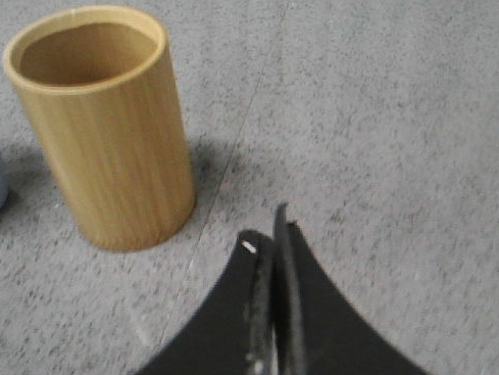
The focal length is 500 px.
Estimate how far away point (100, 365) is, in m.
0.27
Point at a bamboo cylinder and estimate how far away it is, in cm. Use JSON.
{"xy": [88, 68], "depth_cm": 30.9}
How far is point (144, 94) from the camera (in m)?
0.25
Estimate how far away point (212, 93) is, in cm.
43.6
